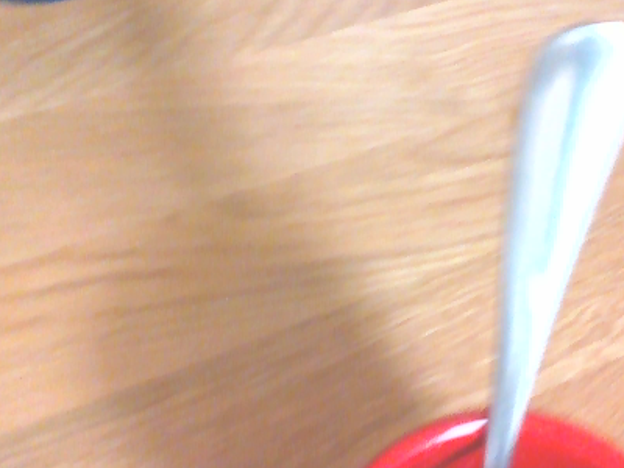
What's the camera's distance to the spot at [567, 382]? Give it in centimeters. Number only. 29.2
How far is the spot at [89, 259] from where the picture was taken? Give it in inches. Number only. 11.8
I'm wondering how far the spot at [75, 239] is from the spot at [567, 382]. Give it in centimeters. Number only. 16.0
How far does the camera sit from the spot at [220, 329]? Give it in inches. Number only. 11.5
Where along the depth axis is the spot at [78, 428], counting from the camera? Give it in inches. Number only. 10.8
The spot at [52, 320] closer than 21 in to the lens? yes
